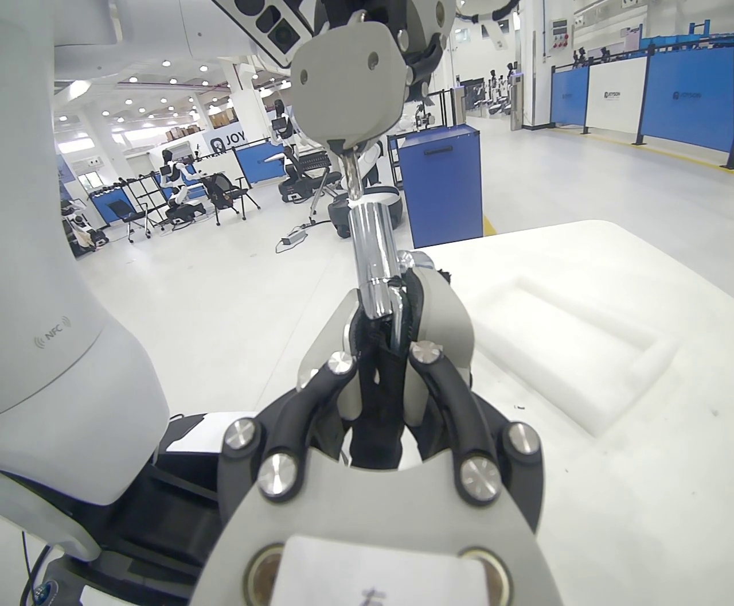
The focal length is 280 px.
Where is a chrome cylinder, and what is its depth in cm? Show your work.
Pixel: (375, 253)
Edge pixels: (356, 262), (397, 256)
Apparent size = sqrt((397 - 356)**2 + (262 - 256)**2) = 41 px
Actual size ~ 1.7 cm
Depth = focal length * actual size / apparent size = 280 * 1.7 / 41 = 11.6 cm
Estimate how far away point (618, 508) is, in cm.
23.0
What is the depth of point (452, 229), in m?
1.647
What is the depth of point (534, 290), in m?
0.472
